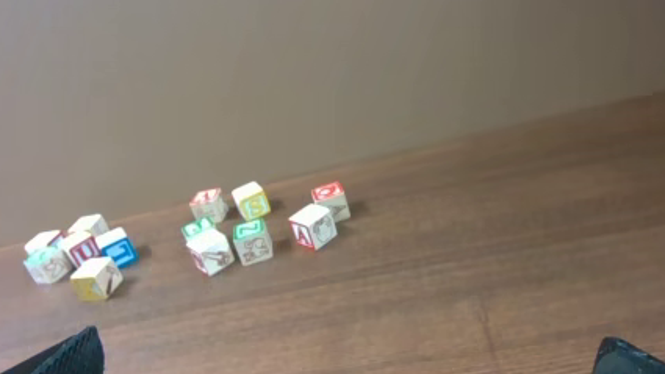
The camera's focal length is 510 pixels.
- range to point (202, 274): 49 cm
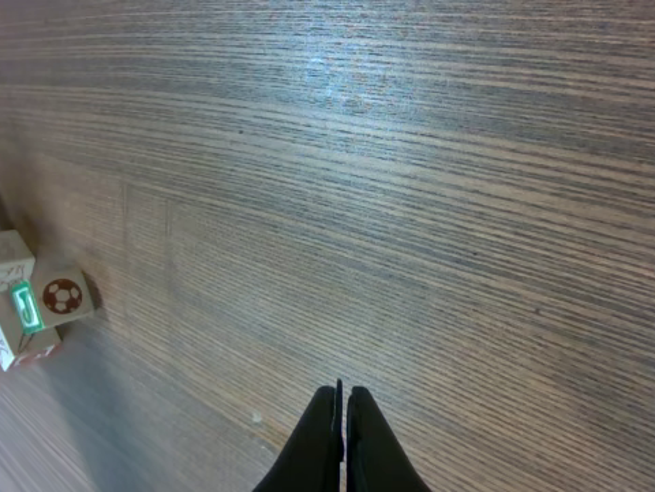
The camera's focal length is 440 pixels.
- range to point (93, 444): 32 cm
